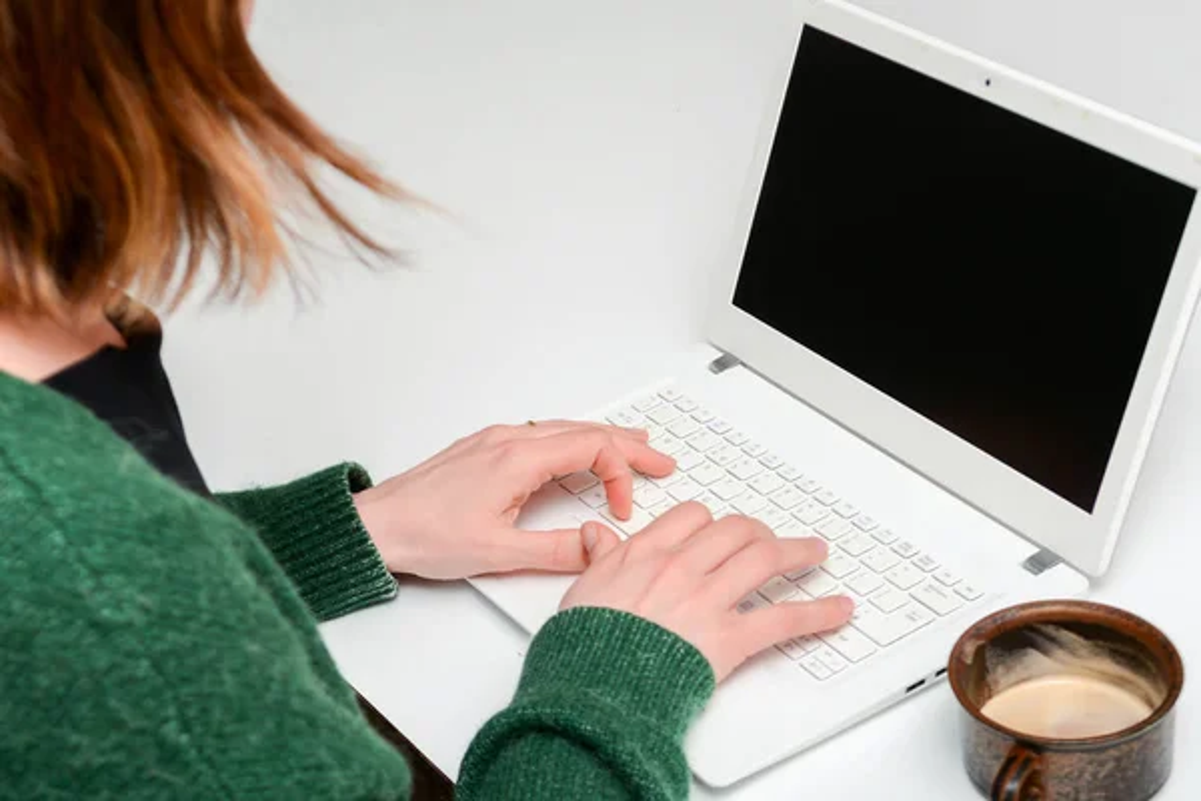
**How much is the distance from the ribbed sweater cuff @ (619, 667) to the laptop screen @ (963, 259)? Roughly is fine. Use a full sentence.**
The laptop screen @ (963, 259) lies at a distance from the ribbed sweater cuff @ (619, 667) of about 1 foot.

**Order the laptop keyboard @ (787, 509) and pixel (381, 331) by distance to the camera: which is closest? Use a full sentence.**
Out of the laptop keyboard @ (787, 509) and pixel (381, 331), closest to the camera is the laptop keyboard @ (787, 509).

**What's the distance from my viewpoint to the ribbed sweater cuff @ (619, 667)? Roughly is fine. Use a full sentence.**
Measured from the camera, the ribbed sweater cuff @ (619, 667) is 4 feet away.

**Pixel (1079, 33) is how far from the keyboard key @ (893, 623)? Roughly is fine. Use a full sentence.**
The keyboard key @ (893, 623) and pixel (1079, 33) sit about 2 feet from each other.

